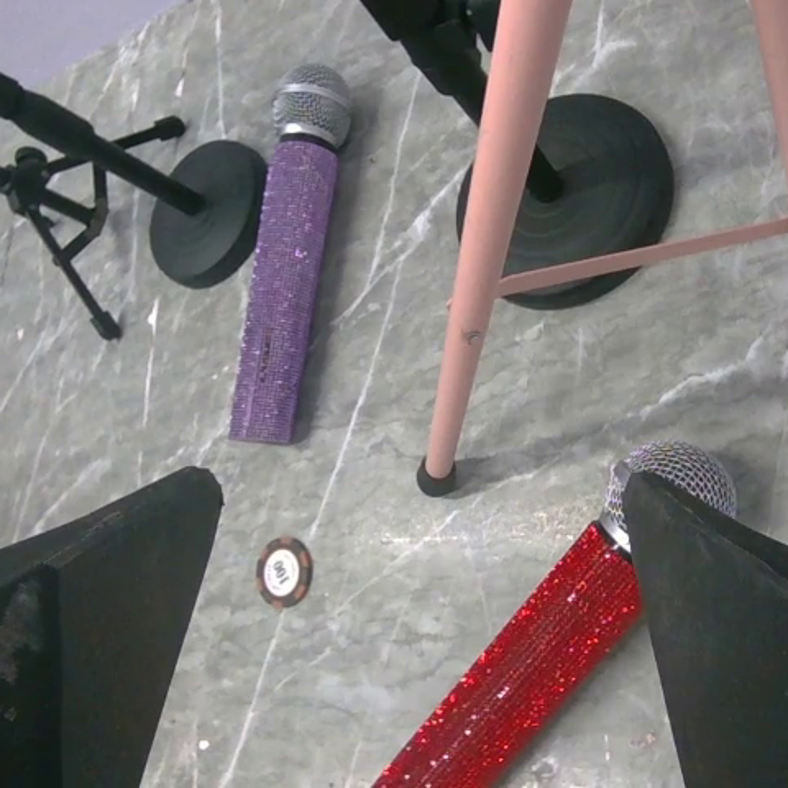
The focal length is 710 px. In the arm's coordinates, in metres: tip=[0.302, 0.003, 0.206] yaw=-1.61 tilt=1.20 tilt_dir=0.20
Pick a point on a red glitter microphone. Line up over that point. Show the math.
Red glitter microphone: at (578, 614)
Where the gripper would land: (662, 536)
Error right in the picture: about -0.025 m
Error up in the picture: about -0.033 m
Picture right, in the arm's axes = (cos(yaw), sin(yaw)) = (cos(-1.61), sin(-1.61)) = (-0.039, -0.999)
Picture up, in the arm's axes = (-sin(yaw), cos(yaw)) = (0.999, -0.039)
Move = error right * picture right + error up * picture up = -0.025 * (-0.039, -0.999) + (-0.033) * (0.999, -0.039) = (-0.032, 0.026) m
New position = tip + move = (0.302, 0.003) + (-0.032, 0.026) = (0.270, 0.029) m
Distance to move = sqrt((-0.032)^2 + 0.026^2) = 0.041 m
Lined up before the move (within 0.02 m)? 0.041 >= 0.02, so no
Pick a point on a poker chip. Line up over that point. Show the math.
Poker chip: at (284, 565)
Where the gripper would land: (662, 536)
Error right in the picture: about -0.216 m
Error up in the picture: about -0.011 m
Picture right, in the arm's axes = (cos(yaw), sin(yaw)) = (cos(-1.61), sin(-1.61)) = (-0.039, -0.999)
Picture up, in the arm's axes = (-sin(yaw), cos(yaw)) = (0.999, -0.039)
Move = error right * picture right + error up * picture up = -0.216 * (-0.039, -0.999) + (-0.011) * (0.999, -0.039) = (-0.003, 0.216) m
New position = tip + move = (0.302, 0.003) + (-0.003, 0.216) = (0.299, 0.219) m
Distance to move = sqrt((-0.003)^2 + 0.216^2) = 0.216 m
Lined up before the move (within 0.02 m)? 0.216 >= 0.02, so no
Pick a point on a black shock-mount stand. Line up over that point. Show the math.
Black shock-mount stand: at (598, 201)
Where the gripper would land: (662, 536)
Error right in the picture: about -0.013 m
Error up in the picture: about 0.159 m
Picture right, in the arm's axes = (cos(yaw), sin(yaw)) = (cos(-1.61), sin(-1.61)) = (-0.039, -0.999)
Picture up, in the arm's axes = (-sin(yaw), cos(yaw)) = (0.999, -0.039)
Move = error right * picture right + error up * picture up = -0.013 * (-0.039, -0.999) + 0.159 * (0.999, -0.039) = (0.159, 0.007) m
New position = tip + move = (0.302, 0.003) + (0.159, 0.007) = (0.461, 0.010) m
Distance to move = sqrt(0.159^2 + 0.007^2) = 0.159 m
Lined up before the move (within 0.02 m)? 0.159 >= 0.02, so no
